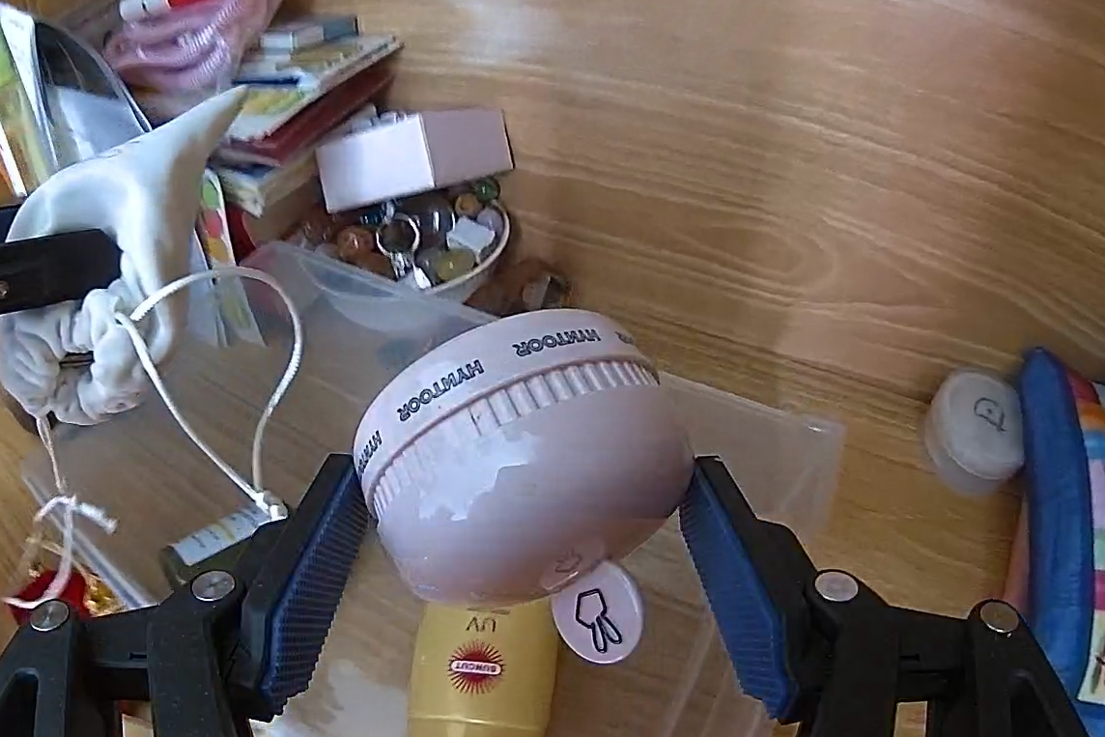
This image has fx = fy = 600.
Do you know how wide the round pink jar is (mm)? 56
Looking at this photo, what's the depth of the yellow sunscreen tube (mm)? 157
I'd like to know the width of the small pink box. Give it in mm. 37
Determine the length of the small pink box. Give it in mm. 98
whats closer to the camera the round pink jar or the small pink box round pink jar
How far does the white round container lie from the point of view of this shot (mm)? 228
